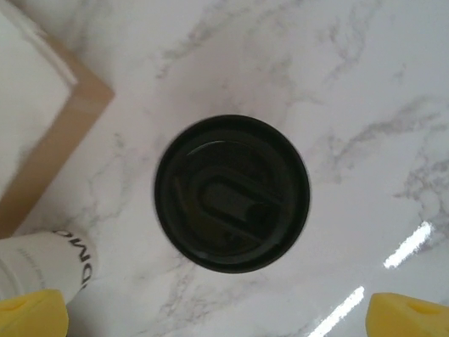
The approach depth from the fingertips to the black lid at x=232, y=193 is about 8.4 centimeters.
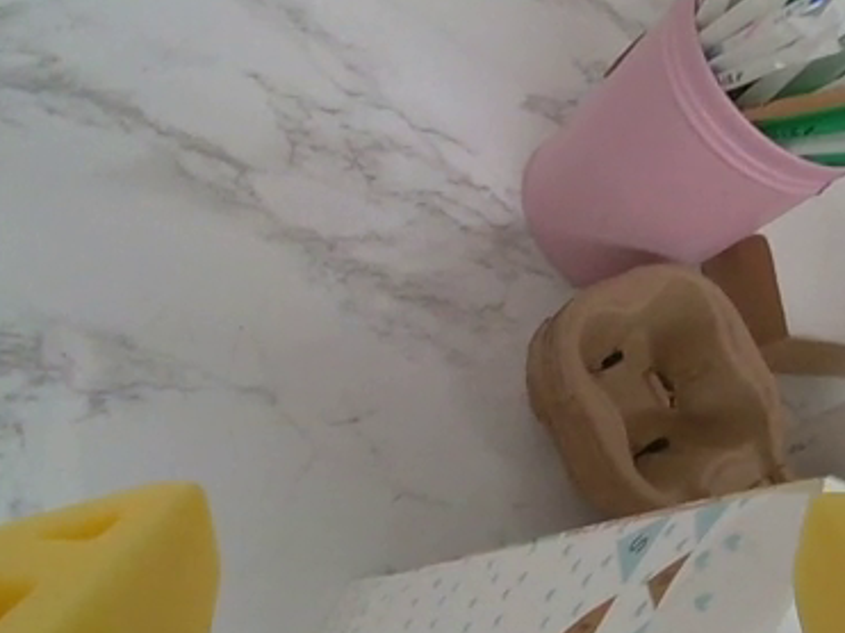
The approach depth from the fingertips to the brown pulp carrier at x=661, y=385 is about 28.0 centimeters.
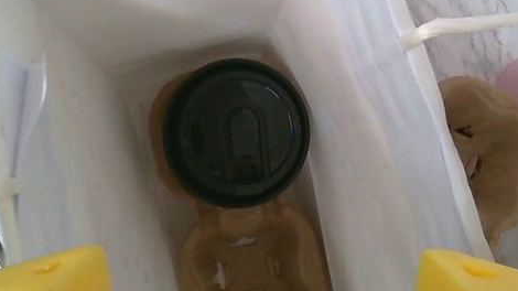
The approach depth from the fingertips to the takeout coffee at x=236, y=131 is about 14.5 centimeters.
